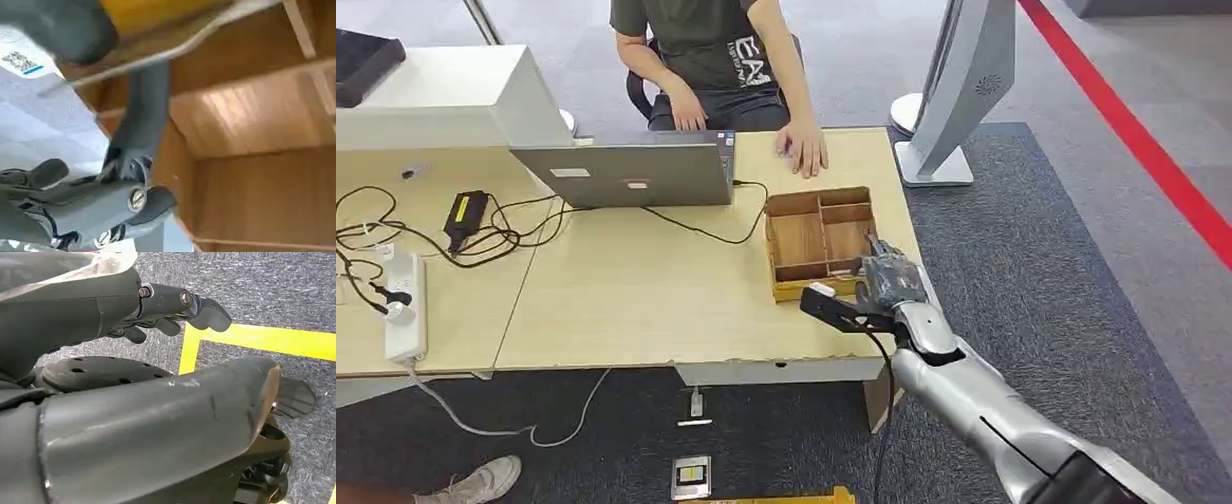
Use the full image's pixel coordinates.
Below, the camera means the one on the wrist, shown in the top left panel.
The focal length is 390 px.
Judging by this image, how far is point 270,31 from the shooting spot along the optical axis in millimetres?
158

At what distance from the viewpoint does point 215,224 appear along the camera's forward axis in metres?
0.24

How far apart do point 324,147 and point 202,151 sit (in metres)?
0.07

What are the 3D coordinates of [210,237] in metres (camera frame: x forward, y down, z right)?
(0.235, 0.064, 0.024)

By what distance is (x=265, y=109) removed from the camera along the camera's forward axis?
0.705ft

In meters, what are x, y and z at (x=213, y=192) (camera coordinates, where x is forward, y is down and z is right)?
(0.247, 0.041, 0.027)

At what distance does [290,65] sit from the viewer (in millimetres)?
142

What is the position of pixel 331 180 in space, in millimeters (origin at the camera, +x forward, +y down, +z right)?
(214, 27, 82)

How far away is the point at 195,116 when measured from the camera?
233mm

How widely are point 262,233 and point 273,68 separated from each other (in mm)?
109

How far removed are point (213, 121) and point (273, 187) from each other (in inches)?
1.92

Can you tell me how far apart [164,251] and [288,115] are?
1.08 metres

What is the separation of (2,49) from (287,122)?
0.17 m

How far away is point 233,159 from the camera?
250mm

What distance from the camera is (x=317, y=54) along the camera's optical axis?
13.8 cm

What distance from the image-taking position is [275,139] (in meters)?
0.23

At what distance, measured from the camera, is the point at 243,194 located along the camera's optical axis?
0.776 ft

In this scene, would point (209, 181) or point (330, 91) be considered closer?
point (330, 91)
